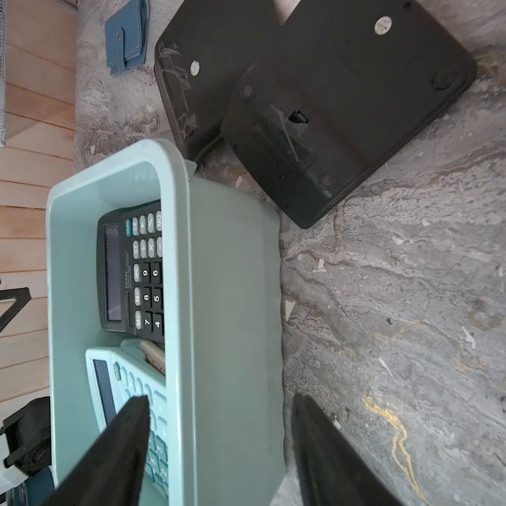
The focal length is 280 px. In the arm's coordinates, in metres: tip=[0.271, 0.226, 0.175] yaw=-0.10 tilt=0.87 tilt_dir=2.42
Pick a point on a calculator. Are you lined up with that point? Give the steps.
Calculator: pixel (130, 229)
Where the gripper would land if lowered vertically: (374, 322)
Gap right in the image ~ -0.196 m
Gap up in the image ~ 0.068 m
Image right, in the arm's axes = (cos(yaw), sin(yaw)) = (cos(-0.10), sin(-0.10)) = (0.995, -0.100)
Image up, in the arm's axes = (-sin(yaw), cos(yaw)) = (0.100, 0.995)
Move = gap right * image right + gap up * image up = -0.196 * (0.995, -0.100) + 0.068 * (0.100, 0.995) = (-0.188, 0.087) m
Goal = tip + move = (0.271, 0.226) + (-0.188, 0.087) = (0.083, 0.313) m
Length of the move = sqrt((-0.188)**2 + 0.087**2) = 0.207 m
Lined up (within 0.02 m)? 0.207 >= 0.02, so no
